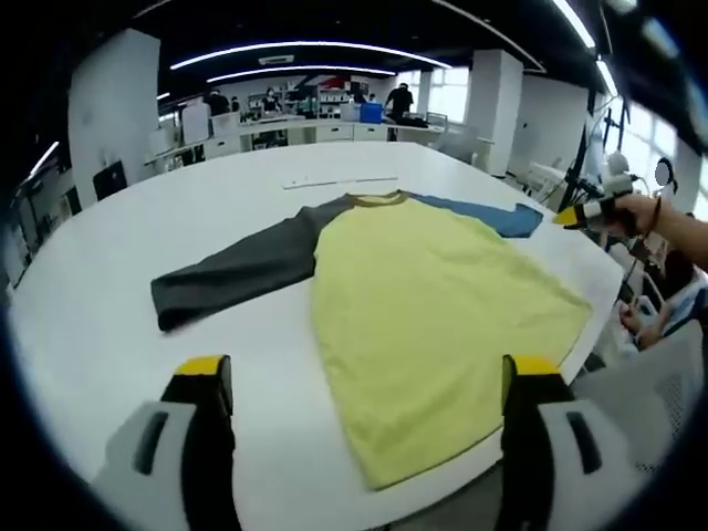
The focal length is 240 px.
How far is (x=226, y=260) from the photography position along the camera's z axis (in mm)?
274

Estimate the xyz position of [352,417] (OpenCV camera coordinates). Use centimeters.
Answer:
(-0.9, 11.7, 14.6)

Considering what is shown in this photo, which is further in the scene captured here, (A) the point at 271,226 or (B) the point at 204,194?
(B) the point at 204,194

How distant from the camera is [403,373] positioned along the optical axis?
6.97 inches

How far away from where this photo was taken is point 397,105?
3.81m

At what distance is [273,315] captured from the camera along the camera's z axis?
0.719ft

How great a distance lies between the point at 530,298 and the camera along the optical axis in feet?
0.82

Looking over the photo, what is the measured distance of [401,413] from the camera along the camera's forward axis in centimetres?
14.9

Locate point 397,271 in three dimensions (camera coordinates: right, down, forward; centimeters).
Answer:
(4.0, 1.3, 28.0)

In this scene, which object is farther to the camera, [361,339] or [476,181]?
[476,181]

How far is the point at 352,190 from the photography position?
49.6cm

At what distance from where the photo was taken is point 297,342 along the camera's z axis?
0.647ft

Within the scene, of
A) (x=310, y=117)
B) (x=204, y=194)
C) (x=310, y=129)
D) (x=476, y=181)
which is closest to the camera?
(x=204, y=194)

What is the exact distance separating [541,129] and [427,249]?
199.53 inches

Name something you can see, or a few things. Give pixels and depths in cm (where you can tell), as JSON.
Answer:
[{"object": "collar", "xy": [377, 200], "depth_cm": 43.6}, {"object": "thin strip", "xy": [336, 181], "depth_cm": 53.7}, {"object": "white bench", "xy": [101, 288]}, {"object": "grey sleeve", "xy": [239, 266], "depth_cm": 26.2}, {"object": "grey cuff", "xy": [166, 311], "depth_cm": 18.1}, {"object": "shirt", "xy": [433, 298], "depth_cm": 24.8}]

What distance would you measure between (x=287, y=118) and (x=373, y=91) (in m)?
3.38

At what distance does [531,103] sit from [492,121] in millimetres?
1357

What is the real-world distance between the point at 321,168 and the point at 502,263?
0.54 m
